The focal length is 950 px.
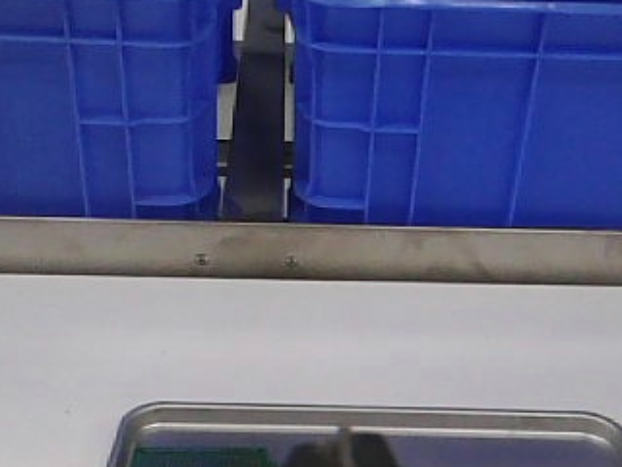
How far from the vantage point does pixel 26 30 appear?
536 mm

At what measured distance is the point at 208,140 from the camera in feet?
1.967

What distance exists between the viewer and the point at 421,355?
1.712ft

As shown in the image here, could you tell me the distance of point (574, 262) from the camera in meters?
0.609

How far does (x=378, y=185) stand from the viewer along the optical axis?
59.3 centimetres

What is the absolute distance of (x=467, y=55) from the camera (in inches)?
21.46

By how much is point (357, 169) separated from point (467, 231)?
0.081m

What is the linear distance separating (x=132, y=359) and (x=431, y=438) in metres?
0.167

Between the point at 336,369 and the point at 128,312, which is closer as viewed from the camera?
the point at 336,369

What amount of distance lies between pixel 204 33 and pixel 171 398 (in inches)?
8.38

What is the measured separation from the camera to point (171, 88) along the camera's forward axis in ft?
1.826

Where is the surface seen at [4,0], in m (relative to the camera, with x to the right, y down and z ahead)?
(-0.167, -0.126, 0.527)

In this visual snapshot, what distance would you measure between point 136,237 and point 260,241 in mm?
77

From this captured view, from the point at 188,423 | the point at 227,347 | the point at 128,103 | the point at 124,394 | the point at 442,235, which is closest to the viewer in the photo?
the point at 188,423

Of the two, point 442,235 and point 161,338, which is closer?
point 161,338

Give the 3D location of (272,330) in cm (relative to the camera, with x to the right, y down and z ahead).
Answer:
(-2.2, 5.5, 54.3)

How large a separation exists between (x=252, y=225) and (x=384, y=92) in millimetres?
117

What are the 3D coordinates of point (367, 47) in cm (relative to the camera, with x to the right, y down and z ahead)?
(3.2, -10.6, 54.4)

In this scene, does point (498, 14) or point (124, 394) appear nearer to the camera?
point (124, 394)

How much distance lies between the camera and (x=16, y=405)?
46.8cm

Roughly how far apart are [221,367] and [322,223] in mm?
138

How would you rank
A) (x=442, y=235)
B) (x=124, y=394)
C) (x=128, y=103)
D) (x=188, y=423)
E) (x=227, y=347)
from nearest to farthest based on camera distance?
(x=188, y=423) < (x=124, y=394) < (x=227, y=347) < (x=128, y=103) < (x=442, y=235)

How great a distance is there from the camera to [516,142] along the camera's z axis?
578 mm
